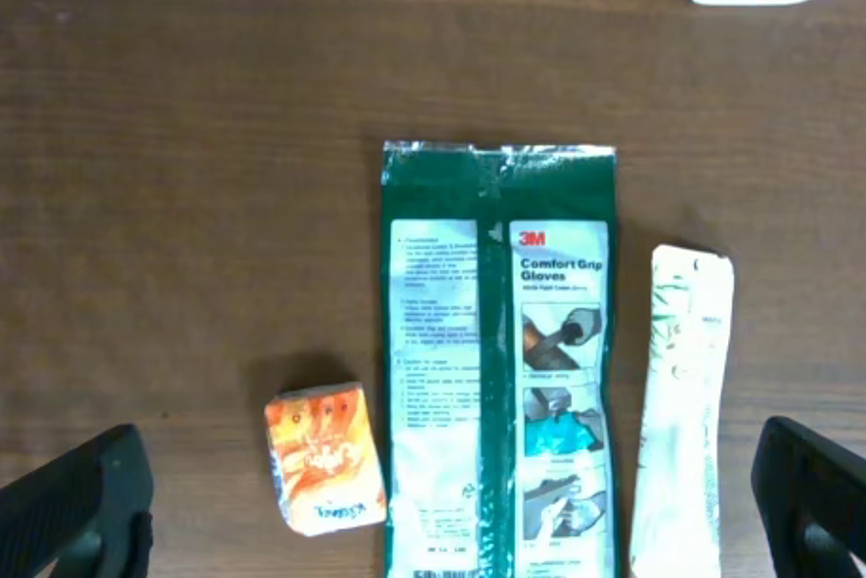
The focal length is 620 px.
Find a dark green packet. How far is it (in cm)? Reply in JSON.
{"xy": [499, 244], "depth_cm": 36.1}
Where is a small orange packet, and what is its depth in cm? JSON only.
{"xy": [327, 471], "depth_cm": 32.7}
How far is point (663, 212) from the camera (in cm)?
38.5
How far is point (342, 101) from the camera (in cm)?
36.8
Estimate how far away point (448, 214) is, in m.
0.36
